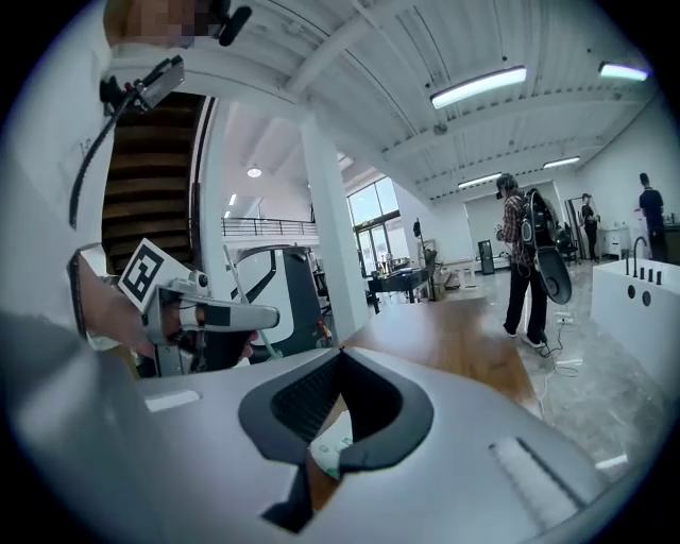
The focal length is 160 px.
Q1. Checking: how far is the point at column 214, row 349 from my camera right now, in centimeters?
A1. 15.0 cm

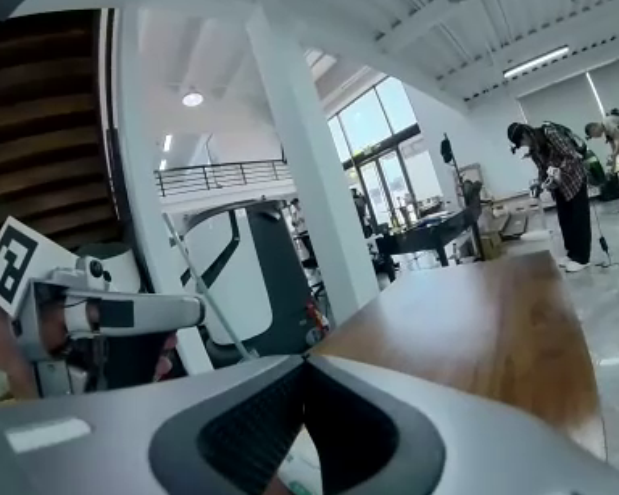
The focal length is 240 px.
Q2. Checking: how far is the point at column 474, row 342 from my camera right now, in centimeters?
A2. 41.3 cm

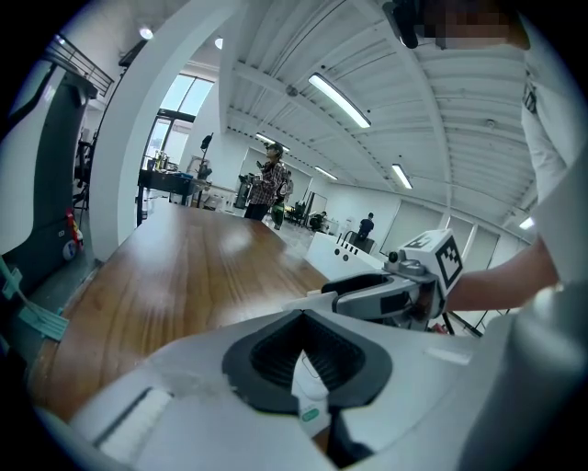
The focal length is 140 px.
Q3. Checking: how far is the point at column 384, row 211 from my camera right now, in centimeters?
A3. 414.0 cm

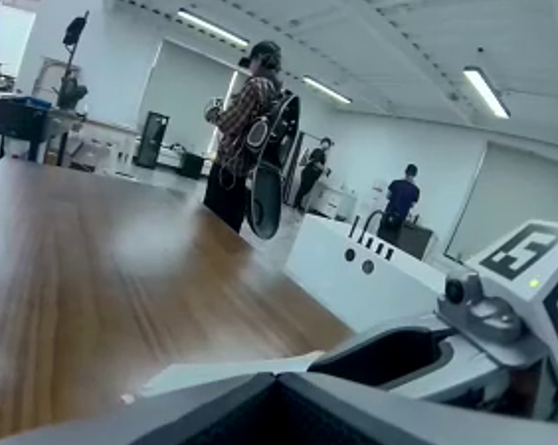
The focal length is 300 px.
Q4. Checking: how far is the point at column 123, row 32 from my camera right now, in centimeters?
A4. 431.8 cm

